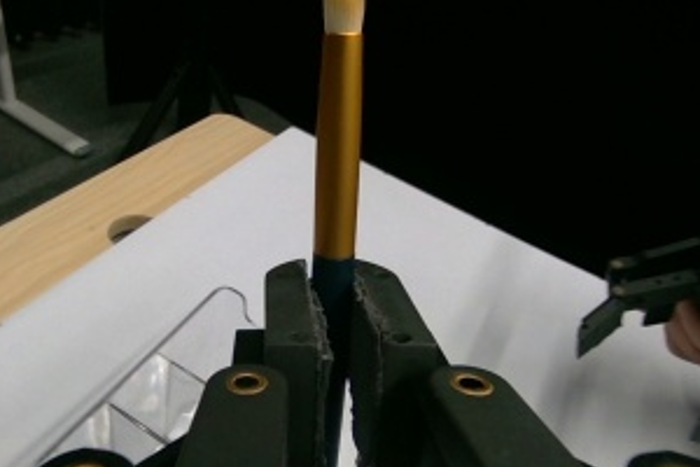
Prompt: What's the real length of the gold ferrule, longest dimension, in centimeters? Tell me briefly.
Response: At its longest, the gold ferrule measures roughly 3.8 cm.

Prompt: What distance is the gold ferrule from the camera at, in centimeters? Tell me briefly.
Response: The gold ferrule appears at a camera distance of 8.7 cm.

